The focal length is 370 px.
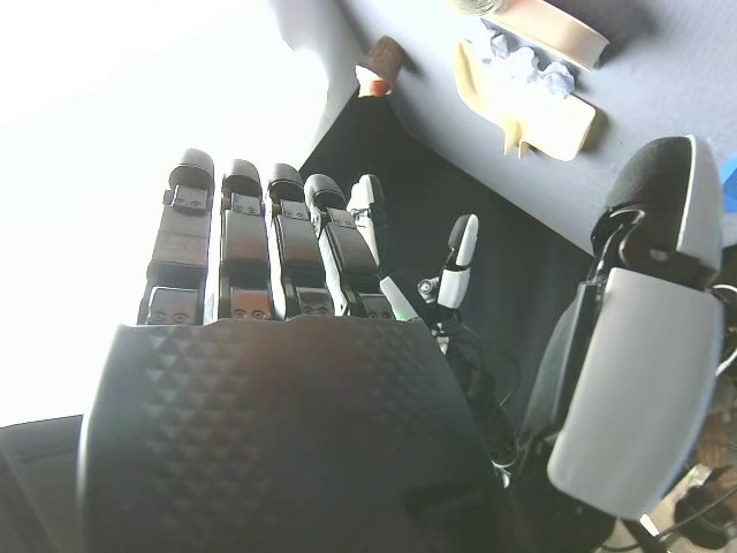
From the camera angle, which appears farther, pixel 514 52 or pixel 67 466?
pixel 67 466

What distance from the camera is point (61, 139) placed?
39.5cm

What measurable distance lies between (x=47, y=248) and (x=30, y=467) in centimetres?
185.8

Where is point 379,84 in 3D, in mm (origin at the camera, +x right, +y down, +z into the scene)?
(11, -302, 539)

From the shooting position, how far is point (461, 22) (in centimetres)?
39.0

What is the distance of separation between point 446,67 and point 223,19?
0.29 m

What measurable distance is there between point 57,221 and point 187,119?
0.20 meters

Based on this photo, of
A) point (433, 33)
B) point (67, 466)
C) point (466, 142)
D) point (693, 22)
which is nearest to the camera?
point (693, 22)

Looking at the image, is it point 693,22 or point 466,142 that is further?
point 466,142

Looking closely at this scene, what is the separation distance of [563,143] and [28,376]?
76.9 centimetres

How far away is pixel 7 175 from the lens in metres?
0.38

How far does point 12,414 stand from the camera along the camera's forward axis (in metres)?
0.49

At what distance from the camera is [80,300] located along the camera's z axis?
0.49 meters

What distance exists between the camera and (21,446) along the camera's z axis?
1621 mm

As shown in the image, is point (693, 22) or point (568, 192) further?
point (568, 192)

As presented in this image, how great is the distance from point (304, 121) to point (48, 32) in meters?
0.33

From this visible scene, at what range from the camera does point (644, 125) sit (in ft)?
1.09

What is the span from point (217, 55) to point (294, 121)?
15.0 cm

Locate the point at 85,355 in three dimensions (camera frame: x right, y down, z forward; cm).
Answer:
(-42.8, 10.2, 53.0)

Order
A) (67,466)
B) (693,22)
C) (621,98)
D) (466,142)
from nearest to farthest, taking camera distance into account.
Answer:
1. (693,22)
2. (621,98)
3. (466,142)
4. (67,466)

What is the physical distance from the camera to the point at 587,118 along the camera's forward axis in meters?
0.37

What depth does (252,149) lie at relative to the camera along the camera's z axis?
561 millimetres

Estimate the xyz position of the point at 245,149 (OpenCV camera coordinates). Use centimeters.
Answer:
(-19.3, -21.1, 55.3)
